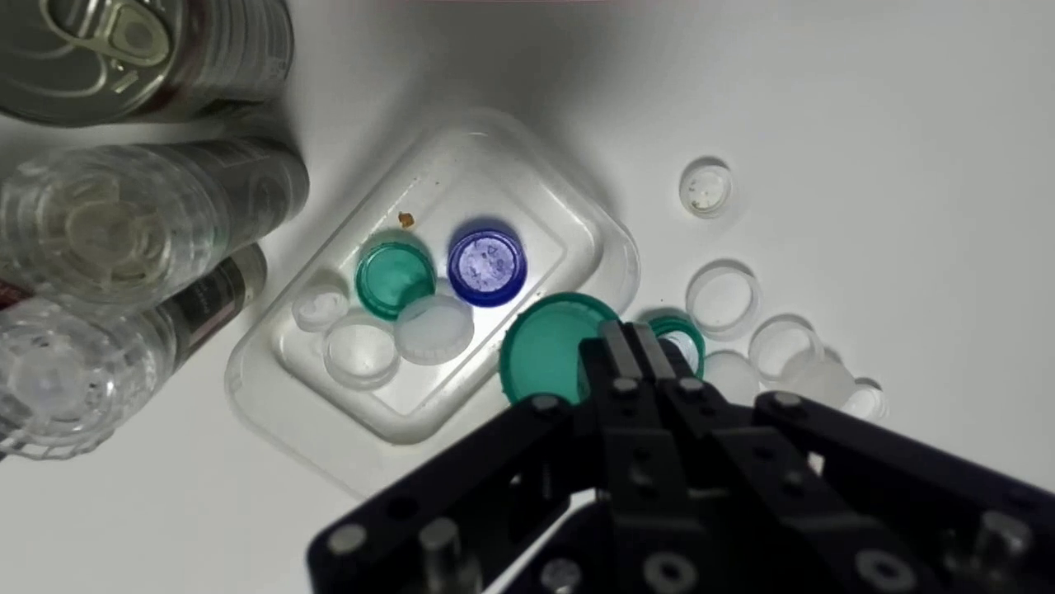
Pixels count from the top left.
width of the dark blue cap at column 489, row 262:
39 mm
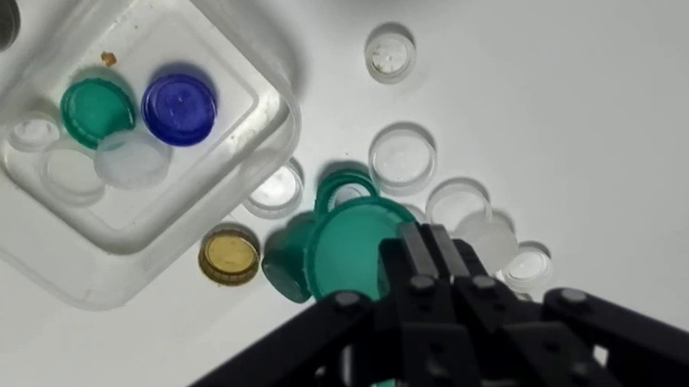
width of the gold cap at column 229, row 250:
39 mm
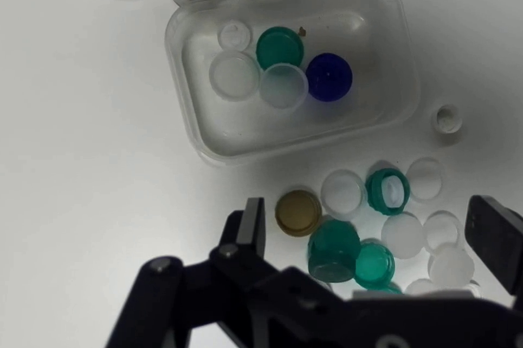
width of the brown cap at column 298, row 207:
40 mm
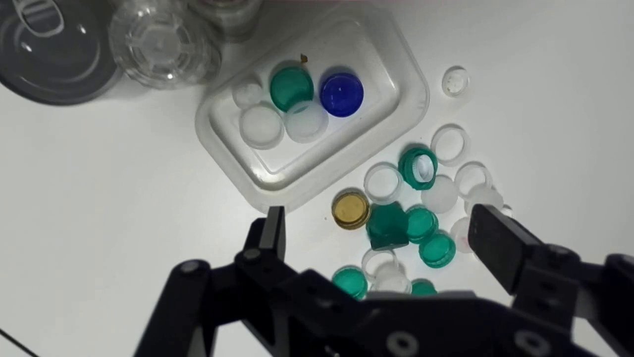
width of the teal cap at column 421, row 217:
34 mm
